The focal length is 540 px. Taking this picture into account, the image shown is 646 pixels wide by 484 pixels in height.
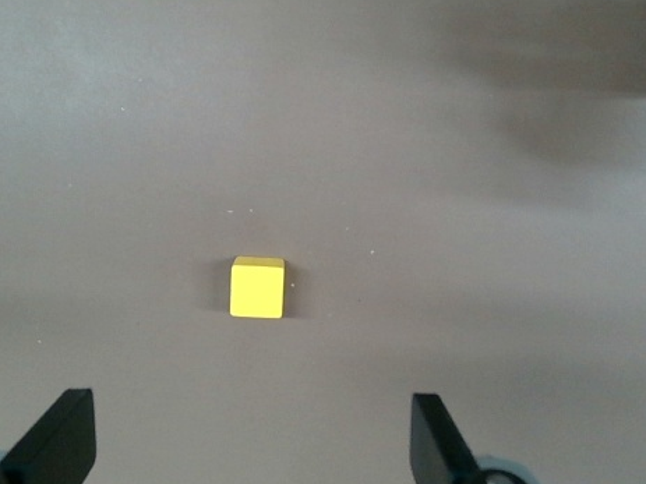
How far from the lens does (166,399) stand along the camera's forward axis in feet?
1.907

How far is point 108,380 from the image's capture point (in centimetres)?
57.6

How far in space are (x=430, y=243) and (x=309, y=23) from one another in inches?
10.07

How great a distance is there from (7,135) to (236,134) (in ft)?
0.780

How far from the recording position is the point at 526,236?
56.9cm

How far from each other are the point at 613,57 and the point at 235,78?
38.1 centimetres

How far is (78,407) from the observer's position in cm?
13.8

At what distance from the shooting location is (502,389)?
59.2cm

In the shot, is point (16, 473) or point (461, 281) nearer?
point (16, 473)

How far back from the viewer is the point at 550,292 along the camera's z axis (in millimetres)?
579

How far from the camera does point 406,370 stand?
1.921ft

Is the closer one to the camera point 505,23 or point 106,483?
point 505,23

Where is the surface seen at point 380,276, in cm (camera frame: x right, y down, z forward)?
(5.9, 3.6, 57.0)

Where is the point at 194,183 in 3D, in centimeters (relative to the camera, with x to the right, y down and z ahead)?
(-13.2, -6.1, 54.8)

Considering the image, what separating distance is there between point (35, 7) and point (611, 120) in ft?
1.955

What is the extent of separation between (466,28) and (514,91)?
0.260ft

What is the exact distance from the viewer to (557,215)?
0.567 m

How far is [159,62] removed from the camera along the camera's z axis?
1.733ft

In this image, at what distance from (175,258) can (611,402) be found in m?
0.488

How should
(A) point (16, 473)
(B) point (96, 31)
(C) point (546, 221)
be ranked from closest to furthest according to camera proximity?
(A) point (16, 473) < (B) point (96, 31) < (C) point (546, 221)

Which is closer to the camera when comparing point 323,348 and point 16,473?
point 16,473

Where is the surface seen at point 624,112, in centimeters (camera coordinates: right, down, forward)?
(30.5, -13.2, 55.4)

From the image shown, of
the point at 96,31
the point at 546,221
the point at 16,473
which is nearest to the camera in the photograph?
the point at 16,473
